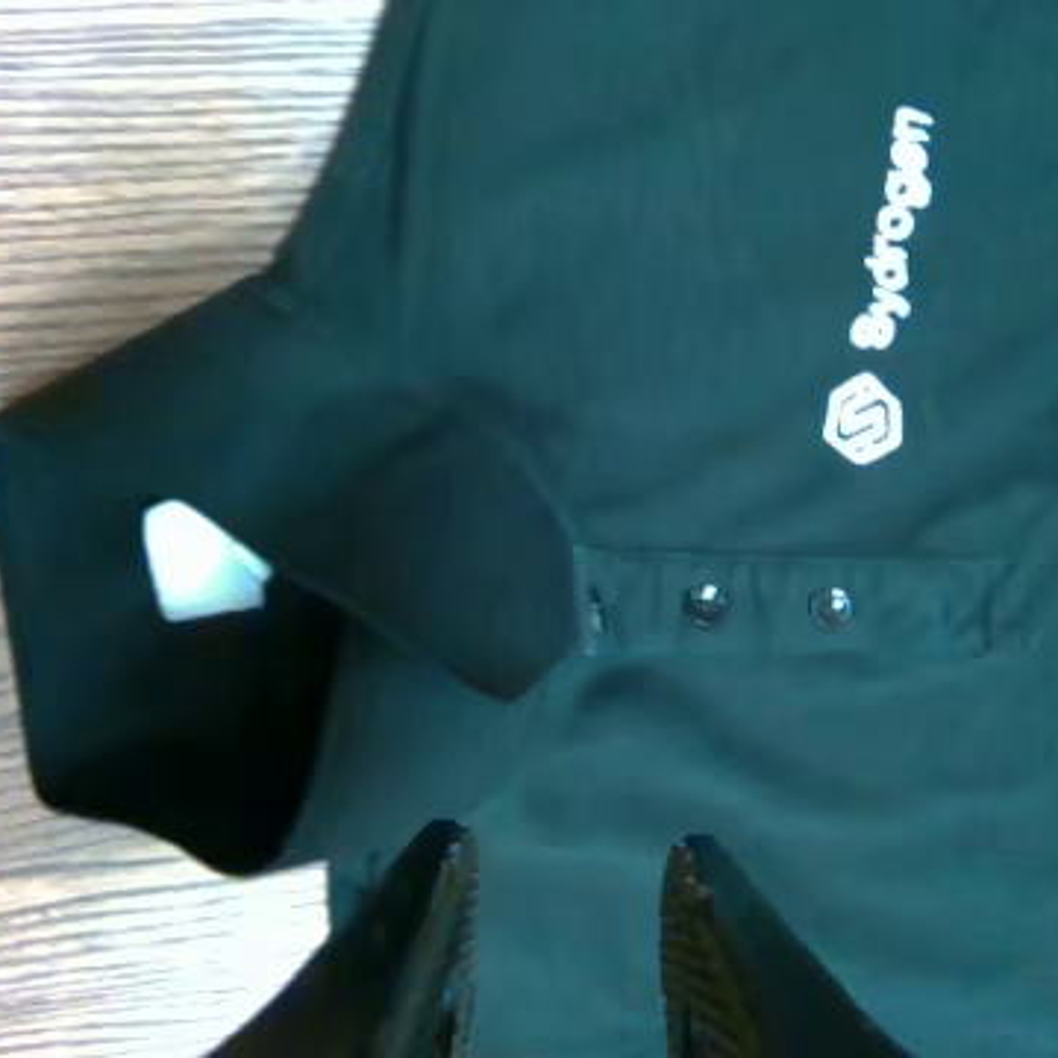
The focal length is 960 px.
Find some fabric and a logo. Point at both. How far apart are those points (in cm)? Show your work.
Fabric: at (962, 310), depth ≈ 27.3 cm
Logo: at (862, 407), depth ≈ 27.5 cm
Offset in the image plane ≈ 4.0 cm
Depth offset = 27.5 − 27.3 = 0.2 cm
Total distance = √(offset in the image plane² + depth offset²) = √(4.0² + 0.2²) = 4.0 cm
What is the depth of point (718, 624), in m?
0.282
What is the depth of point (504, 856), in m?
0.290
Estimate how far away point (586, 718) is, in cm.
28.2
